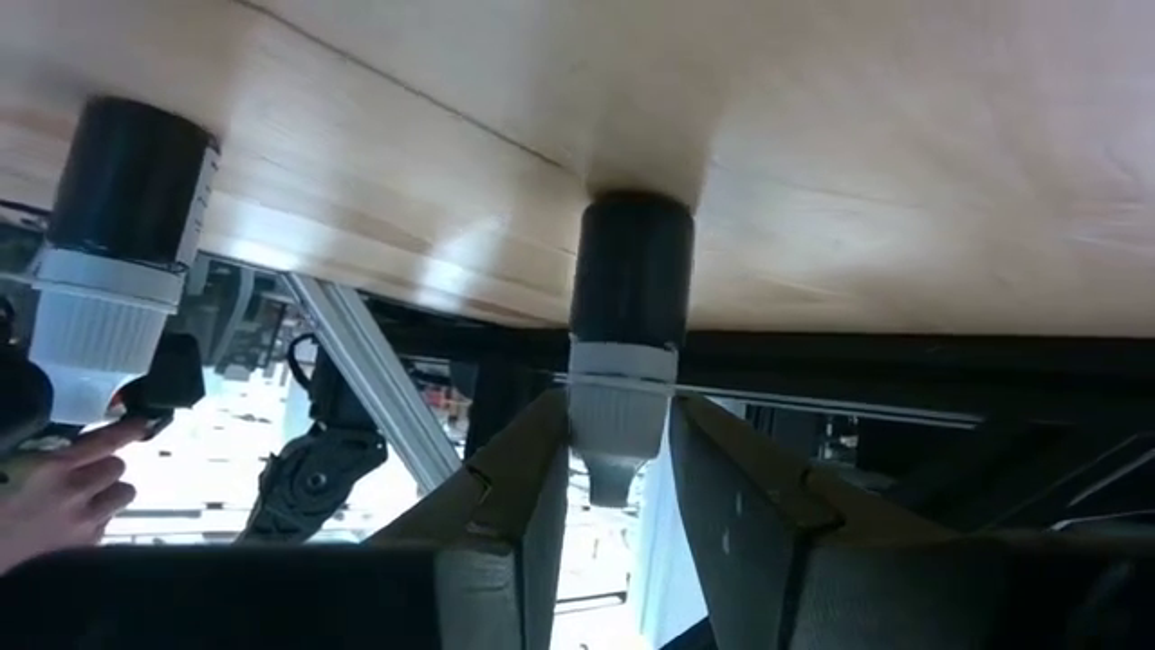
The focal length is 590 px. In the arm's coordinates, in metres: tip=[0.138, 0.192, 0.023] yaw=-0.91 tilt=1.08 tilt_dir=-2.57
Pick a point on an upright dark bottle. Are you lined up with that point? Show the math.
Upright dark bottle: pixel (630, 271)
Where the gripper would land if it went straight down: (659, 239)
Gap right in the image ≈ -0.006 m
Gap up in the image ≈ 0.016 m (measured parallel to the ground, though from here the point appears below the landing spot)
Image right, in the arm's axes = (cos(yaw), sin(yaw)) = (cos(-0.91), sin(-0.91)) = (0.614, -0.790)
Image up, in the arm's axes = (-sin(yaw), cos(yaw)) = (0.790, 0.614)
Move = gap right · image right + gap up · image up = -0.006 · (0.614, -0.790) + 0.016 · (0.790, 0.614) = (0.009, 0.015) m
Target = tip + move = (0.138, 0.192) + (0.009, 0.015) = (0.147, 0.207) m
Length of the move = √(0.009² + 0.015²) = 0.017 m
Lined up (within 0.02 m)? 0.017 < 0.02, so yes
